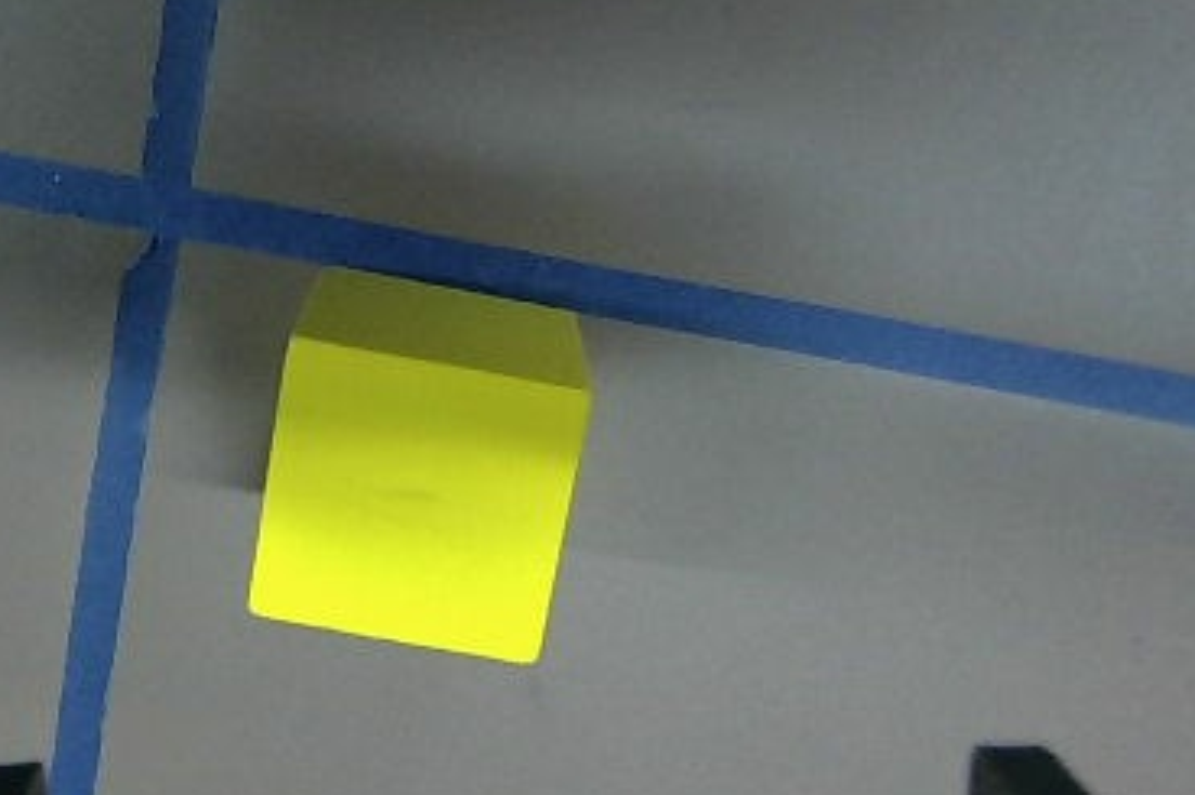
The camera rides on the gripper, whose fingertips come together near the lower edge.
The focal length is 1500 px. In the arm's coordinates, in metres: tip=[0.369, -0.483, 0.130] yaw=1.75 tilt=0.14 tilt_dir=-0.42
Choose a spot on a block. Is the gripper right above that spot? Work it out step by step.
Block: at (420, 481)
Going straight down, the gripper lands at: (499, 502)
Offset right in the image: about -0.013 m
Offset up in the image: about 0.003 m
Image right, in the arm's axes = (cos(yaw), sin(yaw)) = (cos(1.75), sin(1.75)) = (-0.178, 0.984)
Image up, in the arm's axes = (-sin(yaw), cos(yaw)) = (-0.984, -0.178)
Move = offset right * image right + offset up * image up = -0.013 * (-0.178, 0.984) + 0.003 * (-0.984, -0.178) = (-0.001, -0.013) m
Goal = tip + move = (0.369, -0.483) + (-0.001, -0.013) = (0.368, -0.496) m
Length of the move = sqrt((-0.001)^2 + (-0.013)^2) = 0.013 m
Lined up (within 0.02 m)? 0.013 < 0.02, so yes
